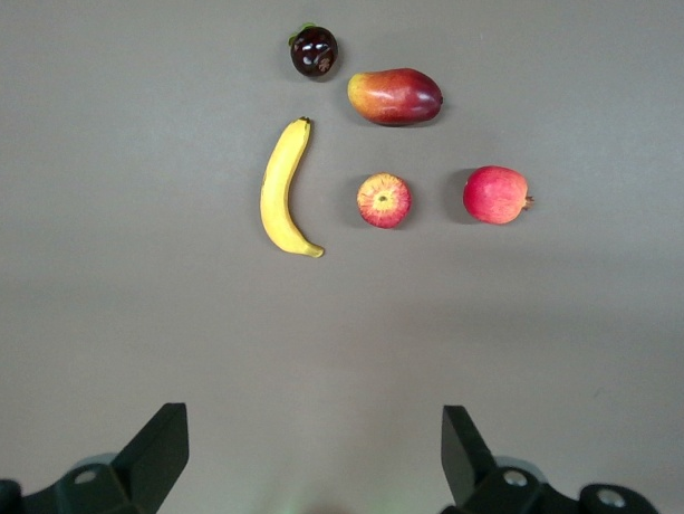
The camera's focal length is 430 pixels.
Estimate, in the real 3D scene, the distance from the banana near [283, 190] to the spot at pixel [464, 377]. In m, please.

roughly 0.382 m

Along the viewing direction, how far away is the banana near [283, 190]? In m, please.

0.593 m from the camera.

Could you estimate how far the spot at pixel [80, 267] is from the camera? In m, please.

0.666 m, roughly.

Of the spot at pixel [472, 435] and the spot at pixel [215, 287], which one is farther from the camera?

the spot at pixel [215, 287]

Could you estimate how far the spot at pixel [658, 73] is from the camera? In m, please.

I'd say 0.557 m.

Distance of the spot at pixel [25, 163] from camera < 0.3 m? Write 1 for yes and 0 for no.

0

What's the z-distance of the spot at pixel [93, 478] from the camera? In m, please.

0.102 m.

